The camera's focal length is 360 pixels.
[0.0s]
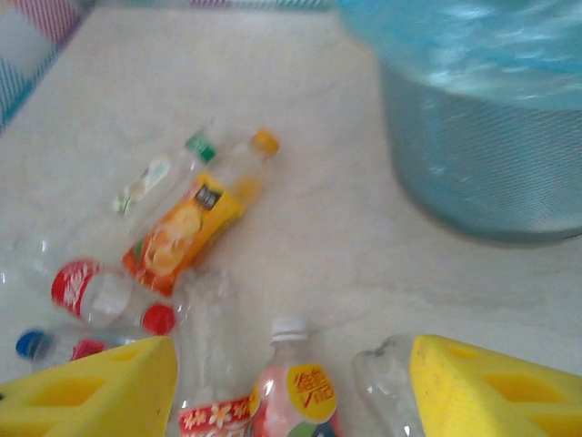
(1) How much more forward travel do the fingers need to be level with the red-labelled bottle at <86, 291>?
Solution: 21.3cm
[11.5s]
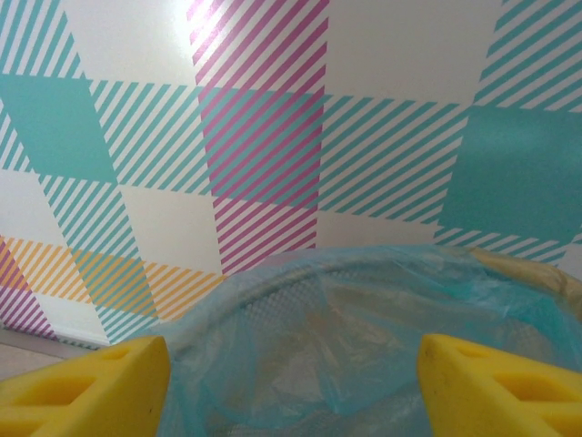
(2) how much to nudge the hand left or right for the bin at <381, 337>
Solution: right 4.3cm
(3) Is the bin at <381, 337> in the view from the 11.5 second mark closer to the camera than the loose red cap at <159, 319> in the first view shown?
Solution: yes
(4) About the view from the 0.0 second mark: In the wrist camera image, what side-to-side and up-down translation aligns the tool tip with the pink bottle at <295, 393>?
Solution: right 0.5cm, down 15.4cm
